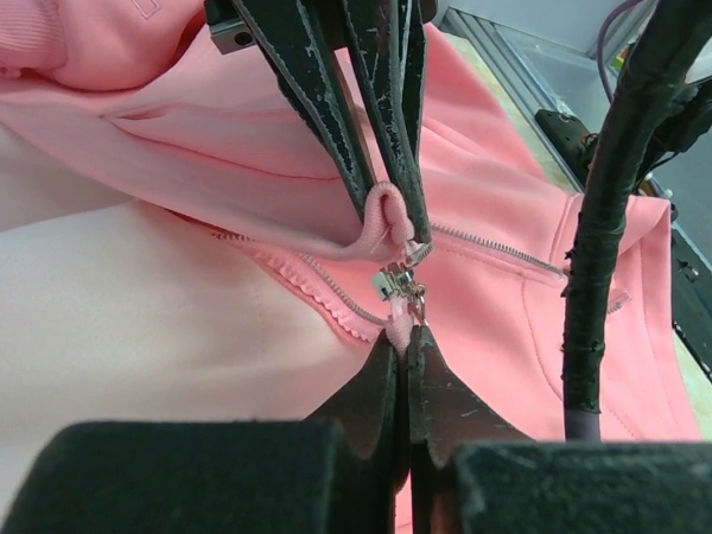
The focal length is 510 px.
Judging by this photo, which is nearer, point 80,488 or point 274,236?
point 80,488

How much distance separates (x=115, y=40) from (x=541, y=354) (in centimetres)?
28.5

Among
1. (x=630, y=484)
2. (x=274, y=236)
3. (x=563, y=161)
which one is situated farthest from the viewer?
(x=563, y=161)

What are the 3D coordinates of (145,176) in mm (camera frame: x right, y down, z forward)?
(-84, -37, 215)

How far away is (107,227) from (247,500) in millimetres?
185

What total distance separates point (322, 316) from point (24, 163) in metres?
0.14

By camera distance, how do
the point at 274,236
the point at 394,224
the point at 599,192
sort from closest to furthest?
the point at 599,192
the point at 394,224
the point at 274,236

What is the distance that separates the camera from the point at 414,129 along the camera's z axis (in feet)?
0.53

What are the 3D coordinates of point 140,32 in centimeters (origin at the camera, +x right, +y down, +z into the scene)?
(-10.5, -11.6, 26.4)

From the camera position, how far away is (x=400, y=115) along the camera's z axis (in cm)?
13.8

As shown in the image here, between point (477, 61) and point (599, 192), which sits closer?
point (599, 192)

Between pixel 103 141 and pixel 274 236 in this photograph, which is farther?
pixel 103 141

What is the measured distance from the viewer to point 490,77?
58.3 centimetres

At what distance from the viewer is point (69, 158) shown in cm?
22.2

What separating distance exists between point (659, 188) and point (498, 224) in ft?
1.07

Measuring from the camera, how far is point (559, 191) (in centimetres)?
38.6

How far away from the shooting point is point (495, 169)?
389 millimetres

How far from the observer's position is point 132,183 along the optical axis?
0.695 feet

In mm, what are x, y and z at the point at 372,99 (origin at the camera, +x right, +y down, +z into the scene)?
(5, -44, 134)

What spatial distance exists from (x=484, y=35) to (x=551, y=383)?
0.53 m

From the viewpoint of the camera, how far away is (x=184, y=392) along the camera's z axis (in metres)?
0.18

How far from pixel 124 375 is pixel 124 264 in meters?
0.04

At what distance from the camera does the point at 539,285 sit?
0.33 m
